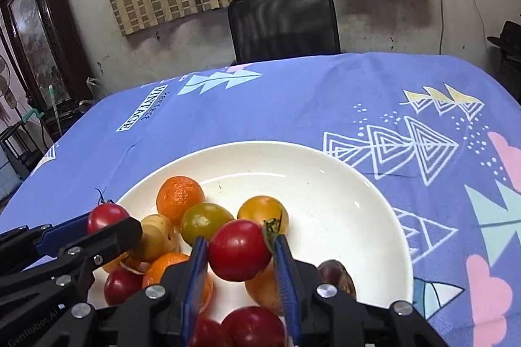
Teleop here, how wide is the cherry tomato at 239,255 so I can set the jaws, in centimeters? 3 centimeters
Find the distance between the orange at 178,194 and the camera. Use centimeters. Depth: 21 centimeters.
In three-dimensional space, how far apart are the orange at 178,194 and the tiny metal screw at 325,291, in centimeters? About 16 centimeters, straight-line.
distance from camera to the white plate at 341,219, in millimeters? 191 millimeters, roughly.
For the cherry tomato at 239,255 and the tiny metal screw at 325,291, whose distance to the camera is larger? I'd go with the cherry tomato.
